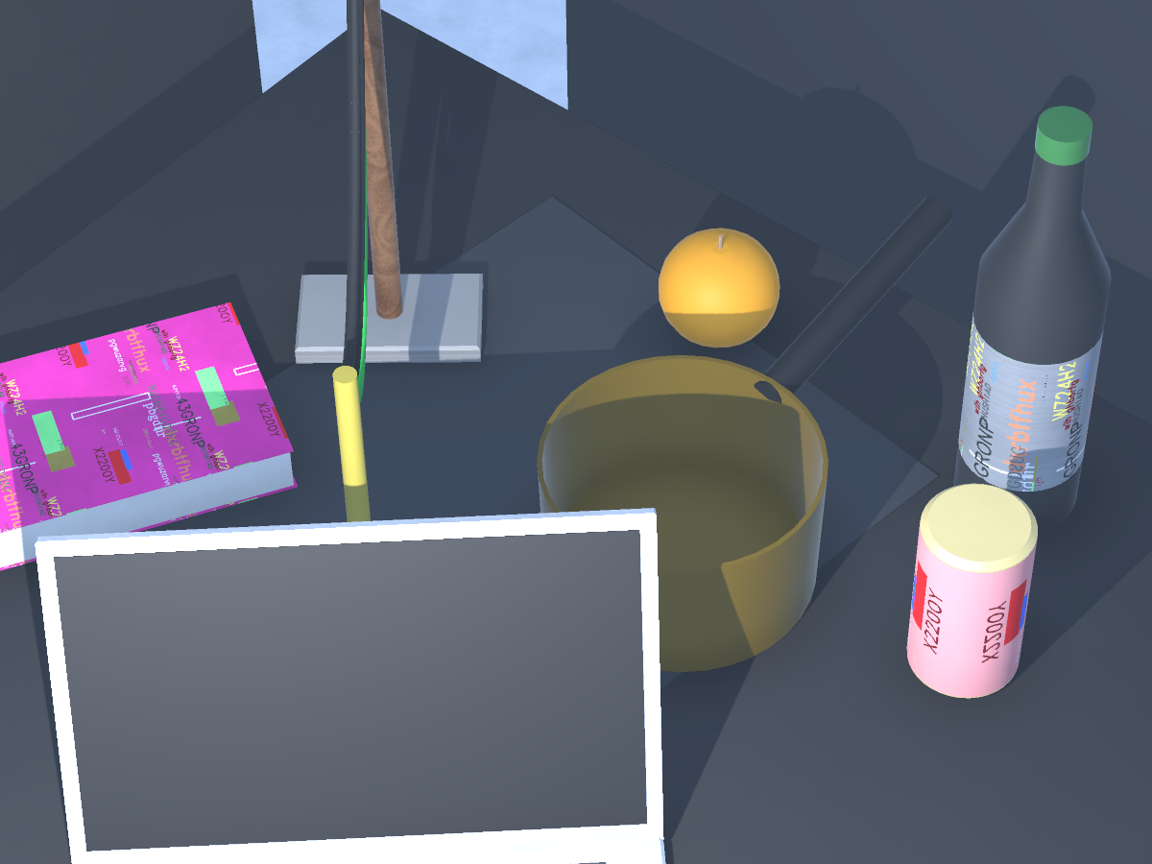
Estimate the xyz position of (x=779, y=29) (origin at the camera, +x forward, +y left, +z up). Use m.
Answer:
(2.346, -0.151, 0.300)

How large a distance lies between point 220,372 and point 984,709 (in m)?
0.52

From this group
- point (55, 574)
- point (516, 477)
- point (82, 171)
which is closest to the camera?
point (55, 574)

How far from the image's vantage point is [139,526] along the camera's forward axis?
1.93 metres

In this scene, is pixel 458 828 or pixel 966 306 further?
pixel 966 306

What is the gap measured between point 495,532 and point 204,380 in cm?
36.1

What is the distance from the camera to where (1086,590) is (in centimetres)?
189.0

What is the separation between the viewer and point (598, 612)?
5.562ft

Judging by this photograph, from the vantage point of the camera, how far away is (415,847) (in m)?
1.75

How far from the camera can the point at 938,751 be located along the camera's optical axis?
181.0 cm

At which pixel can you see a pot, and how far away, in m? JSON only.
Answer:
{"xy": [720, 469], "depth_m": 1.952}

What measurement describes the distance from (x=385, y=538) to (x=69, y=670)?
18.8 centimetres

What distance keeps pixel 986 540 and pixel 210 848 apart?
0.47m

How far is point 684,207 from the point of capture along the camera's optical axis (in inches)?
83.49

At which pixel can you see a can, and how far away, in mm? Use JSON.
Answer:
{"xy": [971, 589], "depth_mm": 1759}

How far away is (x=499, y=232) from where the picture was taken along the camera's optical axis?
210.4 cm

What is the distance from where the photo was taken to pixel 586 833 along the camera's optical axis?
1.75m

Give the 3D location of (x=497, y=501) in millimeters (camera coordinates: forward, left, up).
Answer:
(1942, 48, -43)

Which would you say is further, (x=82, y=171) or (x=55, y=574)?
(x=82, y=171)
